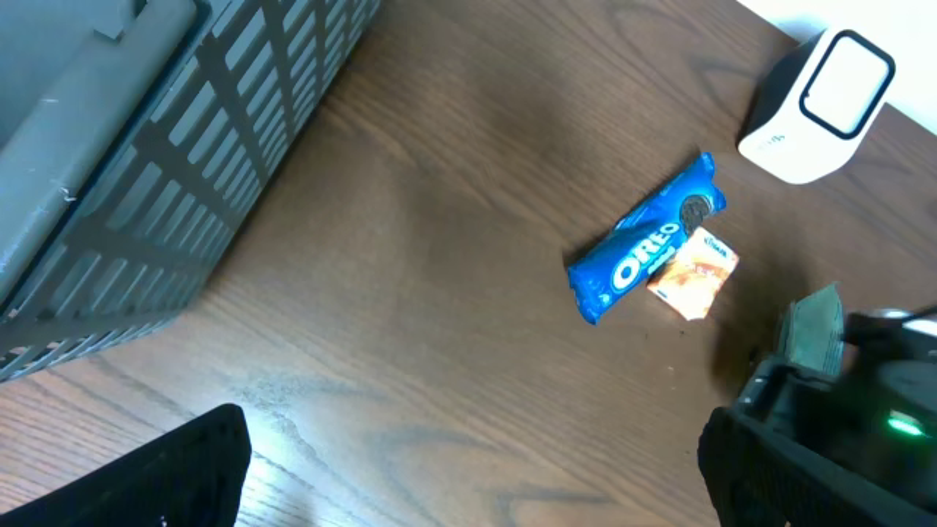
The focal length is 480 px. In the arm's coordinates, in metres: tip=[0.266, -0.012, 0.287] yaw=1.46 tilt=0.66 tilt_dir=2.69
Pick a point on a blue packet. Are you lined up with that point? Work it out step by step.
Blue packet: at (652, 232)
Where the gripper would land if lowered straight down: (376, 363)
Offset right in the picture ≈ 0.229 m
Offset up in the picture ≈ 0.113 m
Picture right, in the arm's axes = (cos(yaw), sin(yaw)) = (cos(1.46), sin(1.46)) = (0.111, 0.994)
Picture up, in the arm's axes = (-sin(yaw), cos(yaw)) = (-0.994, 0.111)
Move = offset right × picture right + offset up × picture up = 0.229 × (0.111, 0.994) + 0.113 × (-0.994, 0.111) = (-0.087, 0.240) m
Goal = tip + move = (0.266, -0.012) + (-0.087, 0.240) = (0.179, 0.228) m
Length of the move = √((-0.087)² + 0.240²) = 0.255 m
Lined up (within 0.02 m)? 0.255 ≥ 0.02, so no
